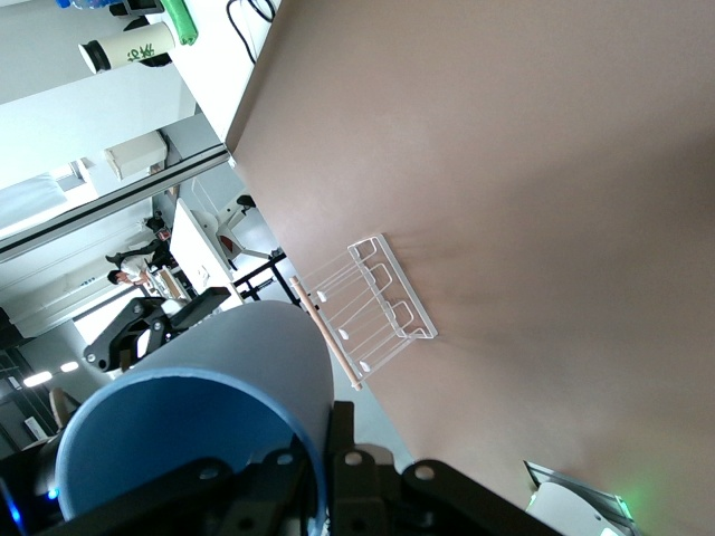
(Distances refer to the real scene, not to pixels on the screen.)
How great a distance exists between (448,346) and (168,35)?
105.7cm

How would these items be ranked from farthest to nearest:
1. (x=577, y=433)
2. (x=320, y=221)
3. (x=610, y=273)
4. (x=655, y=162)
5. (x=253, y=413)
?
(x=320, y=221) → (x=577, y=433) → (x=610, y=273) → (x=655, y=162) → (x=253, y=413)

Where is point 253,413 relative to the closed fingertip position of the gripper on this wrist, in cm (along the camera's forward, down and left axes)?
(3.2, 0.6, 3.8)

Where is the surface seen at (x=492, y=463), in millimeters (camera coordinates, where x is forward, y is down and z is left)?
(973, 440, -298)

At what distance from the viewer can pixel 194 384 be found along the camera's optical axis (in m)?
0.183

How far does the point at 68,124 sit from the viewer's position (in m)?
2.644

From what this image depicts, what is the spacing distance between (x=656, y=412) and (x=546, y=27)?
468mm

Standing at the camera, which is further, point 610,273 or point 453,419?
point 453,419

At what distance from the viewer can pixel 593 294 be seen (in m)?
0.513

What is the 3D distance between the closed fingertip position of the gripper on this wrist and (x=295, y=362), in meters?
0.035

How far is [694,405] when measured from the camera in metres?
0.486

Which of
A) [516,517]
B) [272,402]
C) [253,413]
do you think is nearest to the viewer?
[516,517]

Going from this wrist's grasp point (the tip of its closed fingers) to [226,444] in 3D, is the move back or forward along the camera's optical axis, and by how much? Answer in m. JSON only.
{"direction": "forward", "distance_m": 0.020}

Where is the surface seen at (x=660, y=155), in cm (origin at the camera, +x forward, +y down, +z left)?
(37.8, -10.1, -26.5)

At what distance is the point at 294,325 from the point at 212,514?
0.080 m

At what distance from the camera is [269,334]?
0.508 ft

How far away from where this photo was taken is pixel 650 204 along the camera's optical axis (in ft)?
1.334

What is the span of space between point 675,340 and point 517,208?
221 millimetres

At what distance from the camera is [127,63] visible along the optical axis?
1112 mm

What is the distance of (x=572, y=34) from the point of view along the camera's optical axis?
381 mm

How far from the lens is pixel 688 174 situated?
1.209 feet

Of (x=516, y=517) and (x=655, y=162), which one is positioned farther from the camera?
(x=655, y=162)

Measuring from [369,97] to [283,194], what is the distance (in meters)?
0.501

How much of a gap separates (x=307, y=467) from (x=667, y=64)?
15.89 inches

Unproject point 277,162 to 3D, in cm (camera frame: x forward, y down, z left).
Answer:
(101.1, -25.1, 19.4)

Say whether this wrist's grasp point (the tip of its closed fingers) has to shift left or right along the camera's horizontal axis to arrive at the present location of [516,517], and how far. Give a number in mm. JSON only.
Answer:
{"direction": "right", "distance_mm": 45}

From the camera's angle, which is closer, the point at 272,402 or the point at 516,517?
the point at 516,517
